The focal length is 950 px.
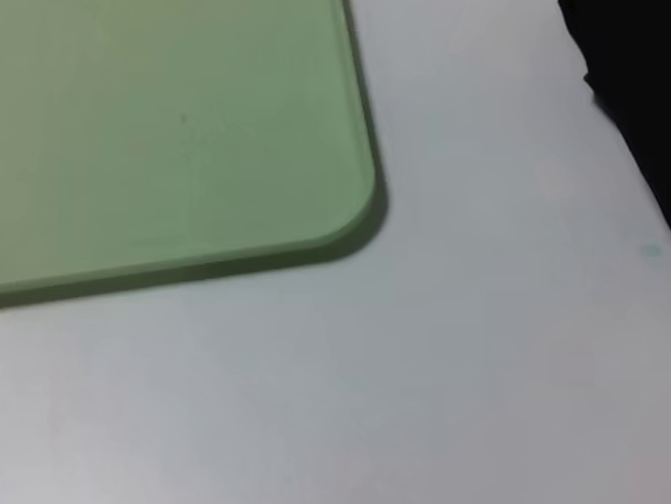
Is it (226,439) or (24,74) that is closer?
(226,439)

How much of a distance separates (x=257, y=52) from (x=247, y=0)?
0.036m

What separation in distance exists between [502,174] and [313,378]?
0.130 meters

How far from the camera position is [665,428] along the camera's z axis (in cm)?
37.1

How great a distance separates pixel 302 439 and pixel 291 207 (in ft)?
0.352

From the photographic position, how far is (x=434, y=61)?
471mm

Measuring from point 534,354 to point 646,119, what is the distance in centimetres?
12.4

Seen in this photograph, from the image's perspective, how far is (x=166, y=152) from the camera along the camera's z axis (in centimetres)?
44.8

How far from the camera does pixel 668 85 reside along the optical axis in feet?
1.432

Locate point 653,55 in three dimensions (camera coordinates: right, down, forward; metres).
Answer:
(0.148, -0.091, 0.444)

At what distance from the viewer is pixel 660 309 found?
0.396 meters

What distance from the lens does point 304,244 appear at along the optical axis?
41.2cm

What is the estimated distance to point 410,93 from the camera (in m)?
0.462

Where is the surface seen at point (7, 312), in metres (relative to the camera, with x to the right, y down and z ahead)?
(-0.142, 0.026, 0.412)

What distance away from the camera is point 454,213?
0.425 meters

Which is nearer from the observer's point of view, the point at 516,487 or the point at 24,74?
the point at 516,487

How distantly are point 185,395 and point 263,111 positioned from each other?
14.6cm

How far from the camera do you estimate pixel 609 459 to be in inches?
14.41

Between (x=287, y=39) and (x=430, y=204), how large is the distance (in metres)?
0.121

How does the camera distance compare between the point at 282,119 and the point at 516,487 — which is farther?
the point at 282,119

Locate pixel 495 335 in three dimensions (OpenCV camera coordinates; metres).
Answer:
(0.066, 0.034, 0.394)
